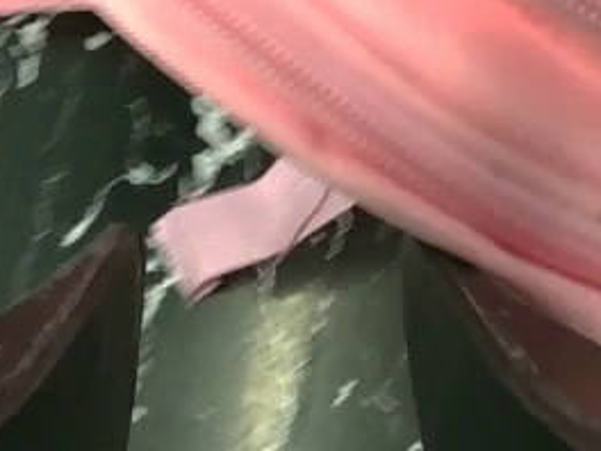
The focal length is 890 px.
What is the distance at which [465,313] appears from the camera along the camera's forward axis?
112 millimetres

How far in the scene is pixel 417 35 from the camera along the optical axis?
0.376 feet

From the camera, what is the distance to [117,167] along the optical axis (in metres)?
0.34

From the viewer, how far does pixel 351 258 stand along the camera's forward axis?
0.30 m

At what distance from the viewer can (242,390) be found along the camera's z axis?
31.1 cm

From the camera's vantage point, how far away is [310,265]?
30.7 centimetres

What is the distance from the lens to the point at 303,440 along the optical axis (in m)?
0.30

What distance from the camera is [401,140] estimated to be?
11.7cm

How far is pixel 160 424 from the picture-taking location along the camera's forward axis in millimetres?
319

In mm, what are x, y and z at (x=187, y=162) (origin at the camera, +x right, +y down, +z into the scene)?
(-41, -23, 326)

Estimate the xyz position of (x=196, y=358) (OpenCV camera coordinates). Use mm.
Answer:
(-36, 46, 317)

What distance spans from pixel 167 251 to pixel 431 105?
216 mm

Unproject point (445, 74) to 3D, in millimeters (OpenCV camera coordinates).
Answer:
(19, -20, 116)

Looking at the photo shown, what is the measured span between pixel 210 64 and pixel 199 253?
0.648 ft
